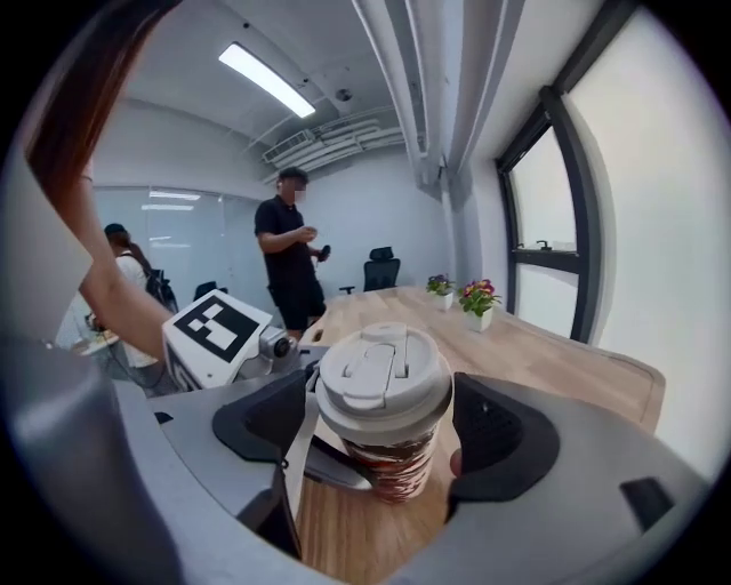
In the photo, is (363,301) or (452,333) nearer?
(452,333)

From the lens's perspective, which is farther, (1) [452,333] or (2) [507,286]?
(2) [507,286]

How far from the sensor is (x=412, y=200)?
2482mm

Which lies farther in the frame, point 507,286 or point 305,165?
point 305,165

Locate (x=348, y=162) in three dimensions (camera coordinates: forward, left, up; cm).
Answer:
(262.6, 41.9, 226.0)

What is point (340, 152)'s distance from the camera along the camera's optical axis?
2.298m

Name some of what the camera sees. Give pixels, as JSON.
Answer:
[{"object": "lid", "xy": [383, 378]}]

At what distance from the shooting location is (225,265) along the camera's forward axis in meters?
2.201

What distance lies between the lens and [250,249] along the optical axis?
8.695ft

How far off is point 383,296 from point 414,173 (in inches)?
71.56

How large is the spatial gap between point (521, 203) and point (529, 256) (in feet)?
1.475

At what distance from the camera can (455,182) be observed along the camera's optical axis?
190.4cm

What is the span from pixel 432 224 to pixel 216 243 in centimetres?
333.9

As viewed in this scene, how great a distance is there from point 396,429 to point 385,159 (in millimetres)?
3268

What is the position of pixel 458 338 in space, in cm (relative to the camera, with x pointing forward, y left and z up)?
(44.6, -24.2, -13.7)

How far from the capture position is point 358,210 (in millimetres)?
2760

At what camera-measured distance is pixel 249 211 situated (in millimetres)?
2585

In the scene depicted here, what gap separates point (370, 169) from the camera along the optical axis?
100.49 inches
